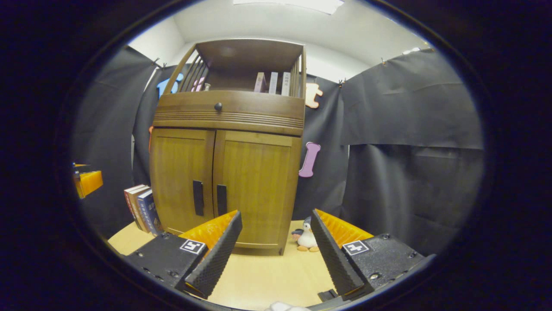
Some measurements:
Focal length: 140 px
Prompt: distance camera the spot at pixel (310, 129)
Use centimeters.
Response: 105.2

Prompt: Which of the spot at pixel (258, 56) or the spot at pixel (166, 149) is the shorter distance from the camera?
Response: spot at pixel (166, 149)

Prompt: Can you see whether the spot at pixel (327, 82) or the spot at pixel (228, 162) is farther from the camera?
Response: spot at pixel (327, 82)

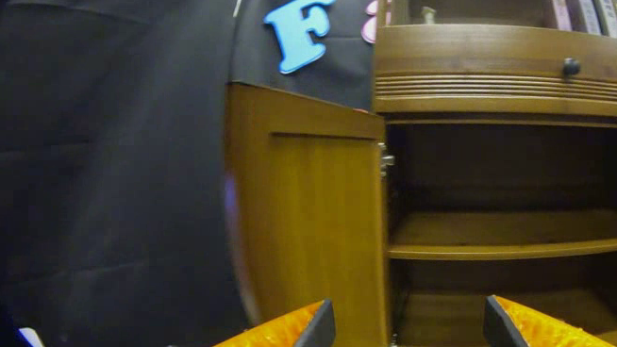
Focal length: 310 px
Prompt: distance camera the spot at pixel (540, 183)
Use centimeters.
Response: 58.0

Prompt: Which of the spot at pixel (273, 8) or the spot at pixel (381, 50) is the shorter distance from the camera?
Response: spot at pixel (381, 50)

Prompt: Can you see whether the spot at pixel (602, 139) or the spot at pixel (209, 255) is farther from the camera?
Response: spot at pixel (209, 255)

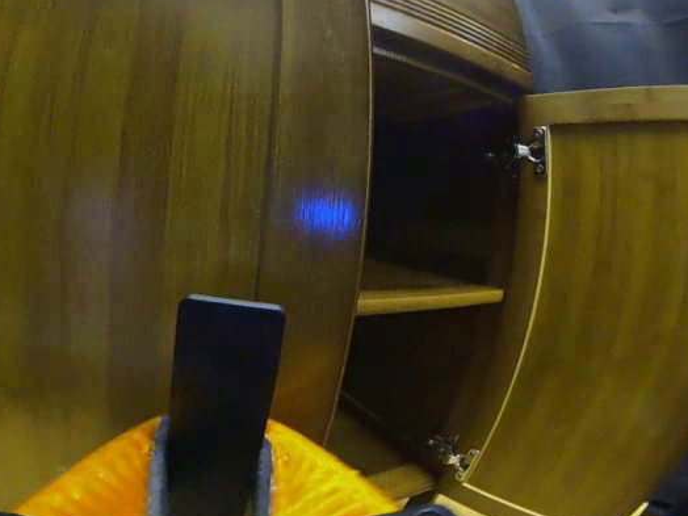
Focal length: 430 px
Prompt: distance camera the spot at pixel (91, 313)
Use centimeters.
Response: 14.5

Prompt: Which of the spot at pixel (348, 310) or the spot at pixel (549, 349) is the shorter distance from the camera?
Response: spot at pixel (348, 310)

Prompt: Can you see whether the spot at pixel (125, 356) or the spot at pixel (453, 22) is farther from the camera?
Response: spot at pixel (453, 22)

